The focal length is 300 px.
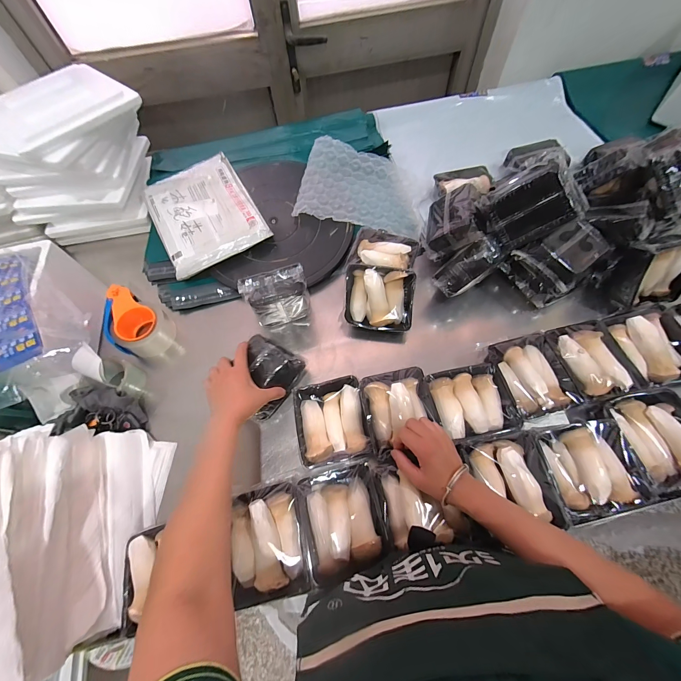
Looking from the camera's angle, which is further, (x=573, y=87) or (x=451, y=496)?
(x=573, y=87)

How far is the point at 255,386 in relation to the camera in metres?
0.505

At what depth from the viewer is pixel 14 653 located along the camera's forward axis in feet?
0.963

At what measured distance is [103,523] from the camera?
0.451 metres

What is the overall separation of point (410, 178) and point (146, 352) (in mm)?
781

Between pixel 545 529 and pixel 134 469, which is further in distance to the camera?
pixel 134 469

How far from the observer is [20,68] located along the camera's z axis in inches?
29.60

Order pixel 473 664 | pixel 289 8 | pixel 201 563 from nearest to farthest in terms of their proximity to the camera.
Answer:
pixel 473 664 < pixel 201 563 < pixel 289 8

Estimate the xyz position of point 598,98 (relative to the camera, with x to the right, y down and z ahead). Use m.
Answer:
(0.857, -0.803, 0.986)

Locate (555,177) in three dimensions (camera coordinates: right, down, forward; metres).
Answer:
(0.365, -0.276, 0.504)

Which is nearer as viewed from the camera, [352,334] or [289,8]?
[352,334]

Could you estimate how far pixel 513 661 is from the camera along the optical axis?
7.64 inches

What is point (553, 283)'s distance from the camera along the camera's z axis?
58.0 cm

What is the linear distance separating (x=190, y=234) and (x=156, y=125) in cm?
62.3

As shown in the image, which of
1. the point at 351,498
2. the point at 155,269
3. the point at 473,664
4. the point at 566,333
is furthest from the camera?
the point at 155,269

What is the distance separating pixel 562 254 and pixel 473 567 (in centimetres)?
55.2

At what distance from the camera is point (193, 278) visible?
0.688 meters

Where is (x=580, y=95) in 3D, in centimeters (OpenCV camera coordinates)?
(80.7, -82.1, 99.8)

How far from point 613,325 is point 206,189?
949mm

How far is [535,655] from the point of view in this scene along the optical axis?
0.641ft

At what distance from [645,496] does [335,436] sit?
0.472m

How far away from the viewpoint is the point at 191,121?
1023 mm

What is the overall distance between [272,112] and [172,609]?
51.25 inches
